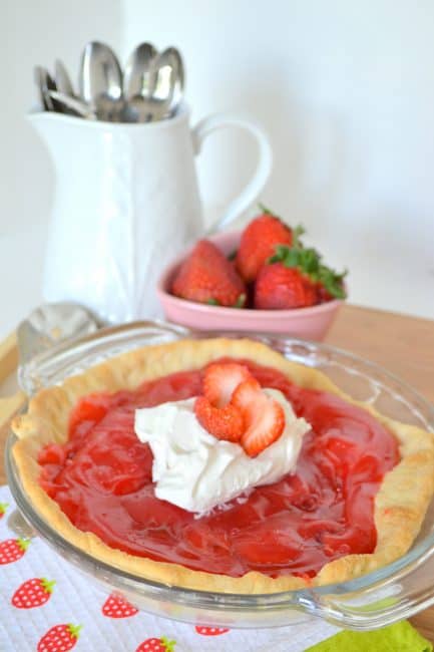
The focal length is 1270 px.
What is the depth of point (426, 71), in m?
1.05
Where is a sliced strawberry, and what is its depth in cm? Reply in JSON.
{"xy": [258, 417], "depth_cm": 74.8}
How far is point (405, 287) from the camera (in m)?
1.17
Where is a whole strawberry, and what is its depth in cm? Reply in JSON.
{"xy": [296, 280], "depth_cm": 87.5}
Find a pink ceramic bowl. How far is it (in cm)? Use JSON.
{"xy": [240, 316], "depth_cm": 86.6}
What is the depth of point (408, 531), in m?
0.70
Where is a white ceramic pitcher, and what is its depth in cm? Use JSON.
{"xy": [127, 206], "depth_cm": 91.2}
